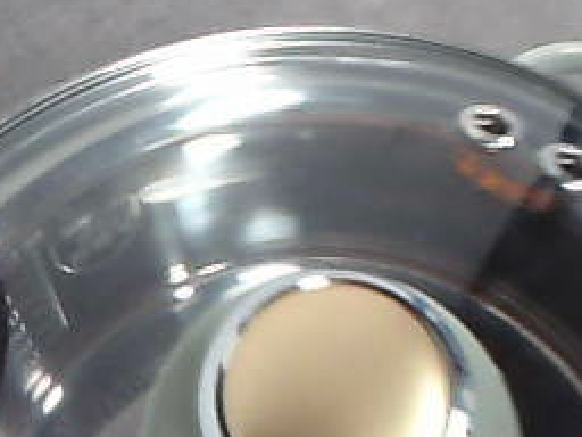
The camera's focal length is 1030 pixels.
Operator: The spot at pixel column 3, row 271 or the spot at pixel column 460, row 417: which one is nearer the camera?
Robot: spot at pixel column 460, row 417
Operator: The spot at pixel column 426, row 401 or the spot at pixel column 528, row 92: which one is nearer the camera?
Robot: spot at pixel column 426, row 401
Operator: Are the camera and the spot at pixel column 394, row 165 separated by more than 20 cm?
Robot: yes
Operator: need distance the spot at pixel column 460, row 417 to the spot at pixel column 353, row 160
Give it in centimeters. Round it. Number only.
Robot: 13
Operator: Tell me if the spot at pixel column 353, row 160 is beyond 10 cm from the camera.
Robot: yes
